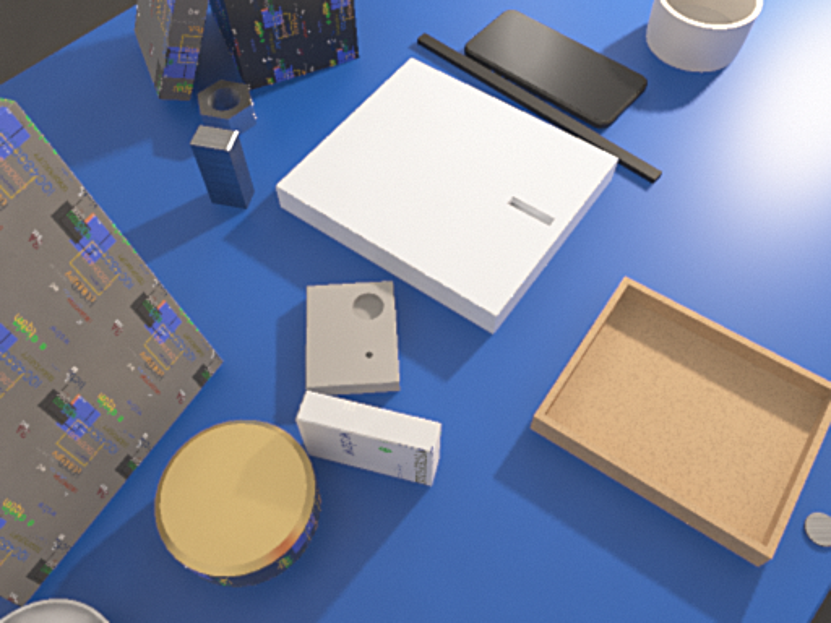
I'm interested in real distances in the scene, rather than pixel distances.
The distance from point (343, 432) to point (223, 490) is 0.07 m.
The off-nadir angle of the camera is 31°.
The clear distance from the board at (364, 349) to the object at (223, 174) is 0.09 m.
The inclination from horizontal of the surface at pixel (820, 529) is 0°.
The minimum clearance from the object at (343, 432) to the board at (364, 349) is 0.02 m.
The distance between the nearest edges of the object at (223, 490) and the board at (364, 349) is 0.03 m.
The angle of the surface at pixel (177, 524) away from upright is 90°.
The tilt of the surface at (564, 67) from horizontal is 0°.
